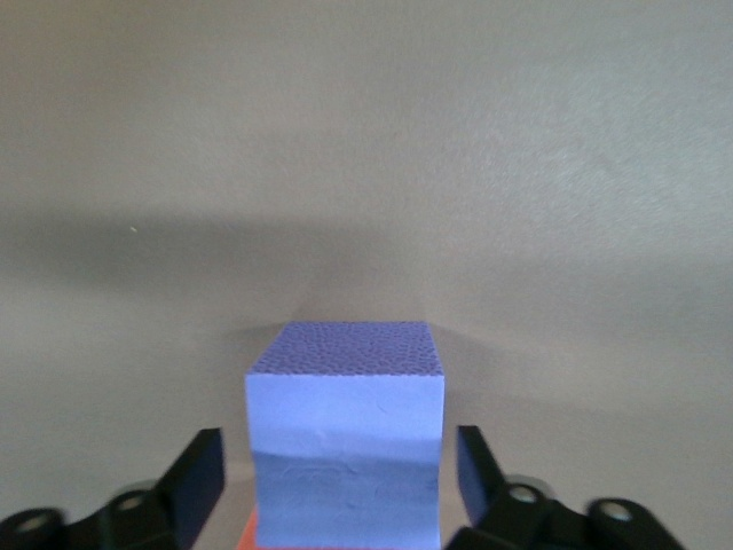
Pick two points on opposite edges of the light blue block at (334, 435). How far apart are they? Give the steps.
Actual size ≈ 5.7 cm
Edge pixels: (250, 435), (441, 435)
Size in pixels = 441 - 250 = 191 px
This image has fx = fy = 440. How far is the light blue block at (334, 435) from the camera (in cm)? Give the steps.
Depth = focal length * actual size / size in pixels = 440 * 5.7 / 191 = 13.1 cm
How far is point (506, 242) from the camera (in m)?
0.18
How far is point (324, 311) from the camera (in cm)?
18.1
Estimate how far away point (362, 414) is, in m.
0.13
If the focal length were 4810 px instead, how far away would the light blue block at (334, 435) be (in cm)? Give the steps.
Depth = focal length * actual size / size in pixels = 4810 * 5.7 / 191 = 143.5 cm
